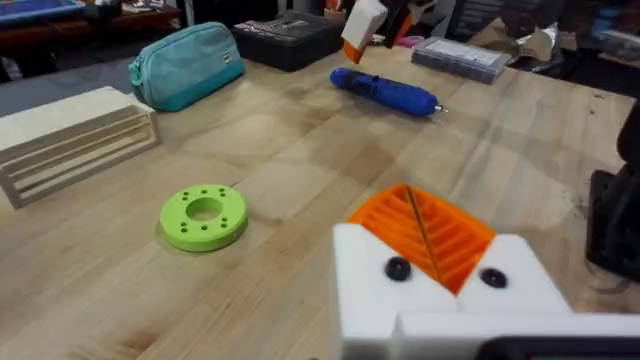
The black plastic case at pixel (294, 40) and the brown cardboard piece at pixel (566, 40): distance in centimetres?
118.9
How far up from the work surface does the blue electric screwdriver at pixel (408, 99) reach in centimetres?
4.0
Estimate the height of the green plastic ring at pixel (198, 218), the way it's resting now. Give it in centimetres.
2.0
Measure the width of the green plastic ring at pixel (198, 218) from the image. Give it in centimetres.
8.6
